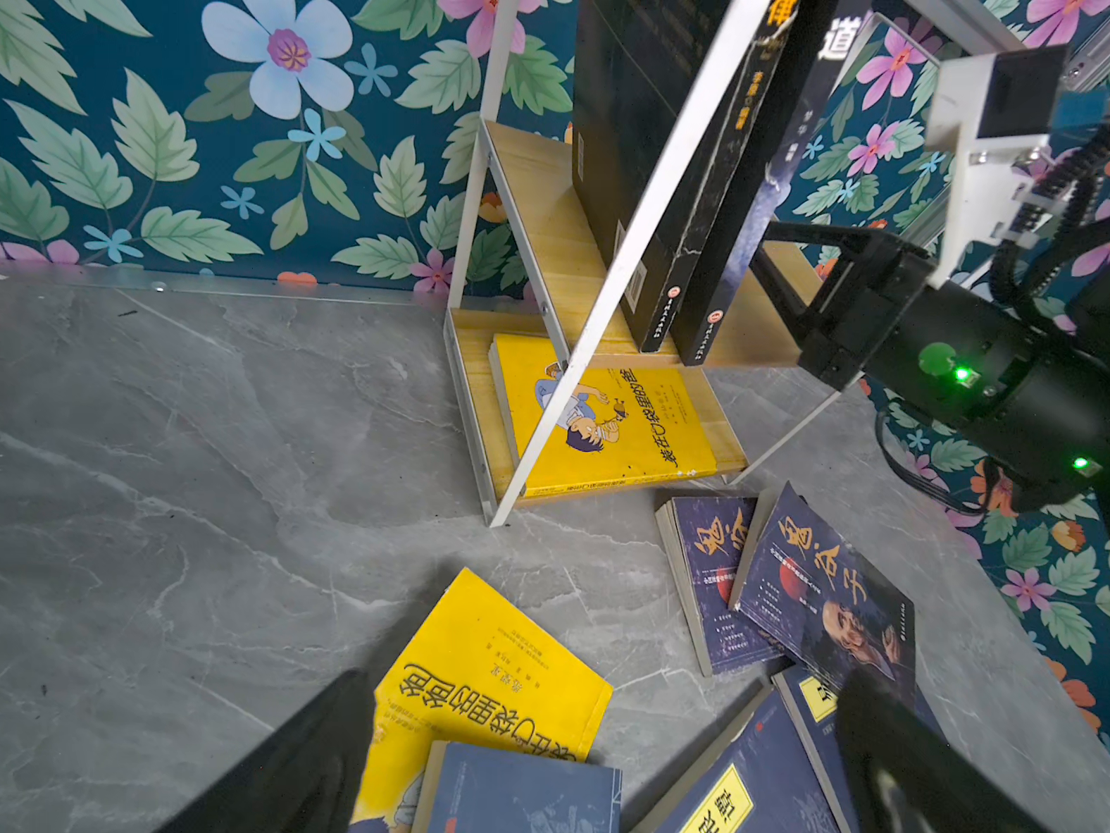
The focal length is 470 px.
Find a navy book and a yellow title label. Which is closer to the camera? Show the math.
Navy book: pixel (811, 591), depth ~ 47.1 cm
Yellow title label: pixel (717, 820), depth ~ 33.8 cm
Comparison: 33.8 < 47.1
Closer: yellow title label
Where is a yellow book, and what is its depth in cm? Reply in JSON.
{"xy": [628, 435], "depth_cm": 44.7}
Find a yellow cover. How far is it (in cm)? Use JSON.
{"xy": [482, 682], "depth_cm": 32.0}
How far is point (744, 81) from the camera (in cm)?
15.9
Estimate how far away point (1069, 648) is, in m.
0.663
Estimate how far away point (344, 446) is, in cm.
38.2
